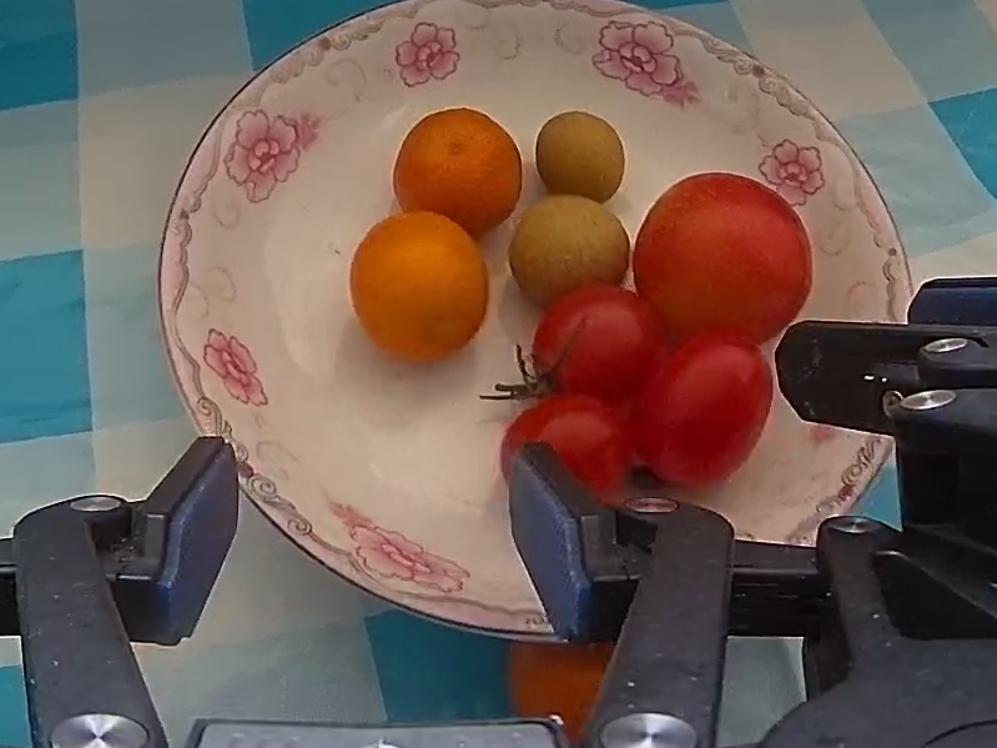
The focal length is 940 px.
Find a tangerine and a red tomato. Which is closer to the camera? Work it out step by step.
Tangerine: at (454, 161), depth ≈ 23.4 cm
Red tomato: at (704, 408), depth ≈ 19.3 cm
Compare the depths: 19.3 < 23.4
Closer to the camera: red tomato
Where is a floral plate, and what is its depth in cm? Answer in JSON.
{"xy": [371, 460], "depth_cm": 21.2}
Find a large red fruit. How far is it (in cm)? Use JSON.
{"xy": [718, 256], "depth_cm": 20.4}
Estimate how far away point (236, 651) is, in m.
0.193
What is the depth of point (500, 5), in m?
0.271
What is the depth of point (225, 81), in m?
0.292
